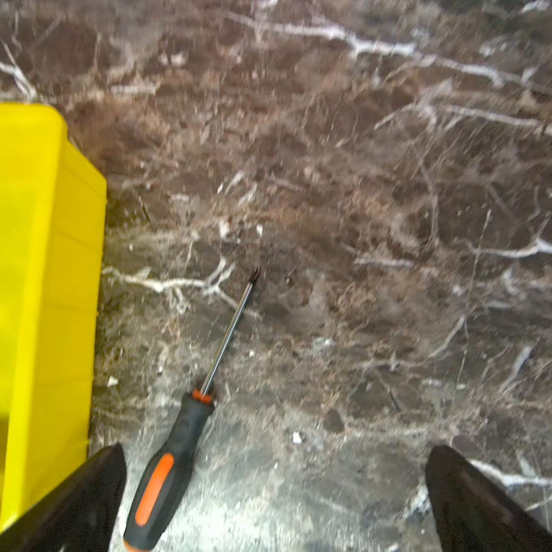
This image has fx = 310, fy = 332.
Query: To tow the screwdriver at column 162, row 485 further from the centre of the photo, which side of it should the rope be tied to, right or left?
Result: left
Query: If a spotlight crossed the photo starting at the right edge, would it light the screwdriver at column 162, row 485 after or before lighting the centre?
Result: after
